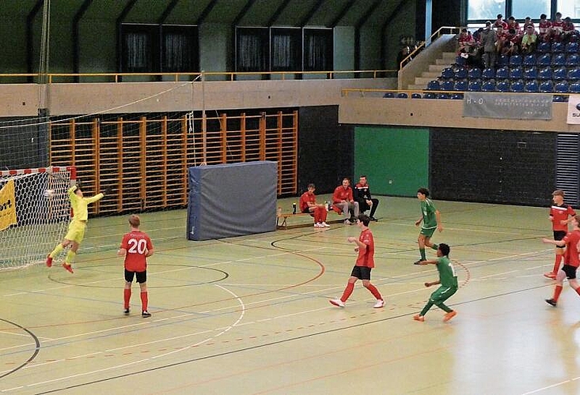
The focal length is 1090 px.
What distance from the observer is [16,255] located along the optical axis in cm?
2558

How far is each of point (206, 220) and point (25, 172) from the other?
5.35 m

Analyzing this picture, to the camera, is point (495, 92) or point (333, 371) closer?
point (333, 371)

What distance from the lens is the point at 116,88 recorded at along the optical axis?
3288cm

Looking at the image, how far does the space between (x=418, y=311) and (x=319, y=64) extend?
24788 millimetres

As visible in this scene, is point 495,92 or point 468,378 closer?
point 468,378

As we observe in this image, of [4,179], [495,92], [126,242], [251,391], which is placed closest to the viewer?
[251,391]

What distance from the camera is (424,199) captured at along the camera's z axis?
77.1ft

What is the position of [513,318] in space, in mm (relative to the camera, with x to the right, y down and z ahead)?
(3762, 2040, 18281)

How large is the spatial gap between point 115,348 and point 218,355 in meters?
1.62

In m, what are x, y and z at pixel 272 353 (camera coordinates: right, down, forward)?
(-0.25, 2.26, 15.76)

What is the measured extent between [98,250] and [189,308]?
26.0 ft

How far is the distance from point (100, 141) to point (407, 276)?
44.4ft

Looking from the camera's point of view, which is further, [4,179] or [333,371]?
[4,179]

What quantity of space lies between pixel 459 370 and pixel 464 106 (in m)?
23.7

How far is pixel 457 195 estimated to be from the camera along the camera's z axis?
125 feet

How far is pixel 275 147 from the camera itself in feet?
126

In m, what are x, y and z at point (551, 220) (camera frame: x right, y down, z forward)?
(5.30, 0.46, 22.02)

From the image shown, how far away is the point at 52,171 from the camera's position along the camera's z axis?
85.4 feet

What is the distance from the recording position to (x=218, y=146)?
36625 mm

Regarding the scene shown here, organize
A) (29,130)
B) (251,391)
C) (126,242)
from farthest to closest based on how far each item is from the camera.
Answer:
1. (29,130)
2. (126,242)
3. (251,391)

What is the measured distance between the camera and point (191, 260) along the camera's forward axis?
24.9 m

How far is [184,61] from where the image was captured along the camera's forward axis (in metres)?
37.8
